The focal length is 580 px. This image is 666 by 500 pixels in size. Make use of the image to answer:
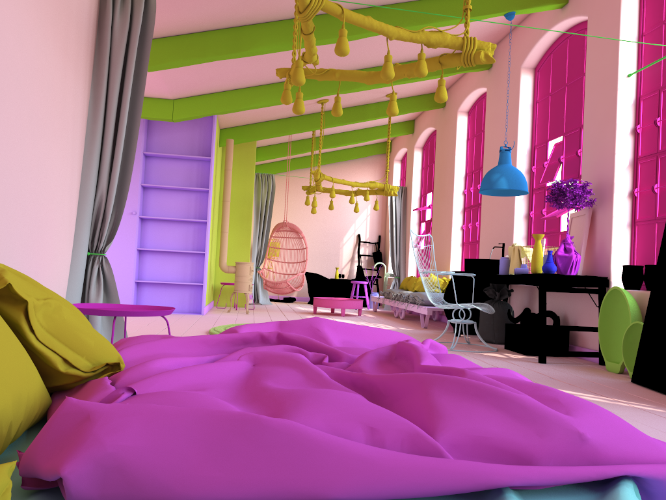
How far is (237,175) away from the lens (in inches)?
426

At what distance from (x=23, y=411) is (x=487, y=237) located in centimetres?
749

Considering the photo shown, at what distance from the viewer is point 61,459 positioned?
1034 mm

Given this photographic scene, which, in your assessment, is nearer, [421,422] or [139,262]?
[421,422]

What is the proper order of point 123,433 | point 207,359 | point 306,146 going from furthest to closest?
point 306,146
point 207,359
point 123,433

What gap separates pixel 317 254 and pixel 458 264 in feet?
17.0

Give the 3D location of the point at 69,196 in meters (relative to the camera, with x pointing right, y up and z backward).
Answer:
(-1.68, 0.38, -3.68)

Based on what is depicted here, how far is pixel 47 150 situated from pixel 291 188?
11.1 m

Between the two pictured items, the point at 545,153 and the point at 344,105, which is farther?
the point at 344,105

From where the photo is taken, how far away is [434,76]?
8.30 metres

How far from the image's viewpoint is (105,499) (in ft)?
3.45

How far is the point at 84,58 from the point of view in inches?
150

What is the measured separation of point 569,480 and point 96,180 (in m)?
3.58

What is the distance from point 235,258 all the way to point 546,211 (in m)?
5.84

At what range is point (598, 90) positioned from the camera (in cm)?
574

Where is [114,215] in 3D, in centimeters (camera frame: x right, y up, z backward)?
(-154, 29, -406)

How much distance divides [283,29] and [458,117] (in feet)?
15.3

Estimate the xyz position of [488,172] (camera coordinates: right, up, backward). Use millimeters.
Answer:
(1688, 911, -6275)

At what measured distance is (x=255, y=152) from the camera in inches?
428

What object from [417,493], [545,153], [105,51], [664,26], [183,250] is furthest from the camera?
[183,250]

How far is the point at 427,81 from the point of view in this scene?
9.50 m

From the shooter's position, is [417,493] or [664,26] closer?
[417,493]

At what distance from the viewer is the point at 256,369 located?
1796 mm
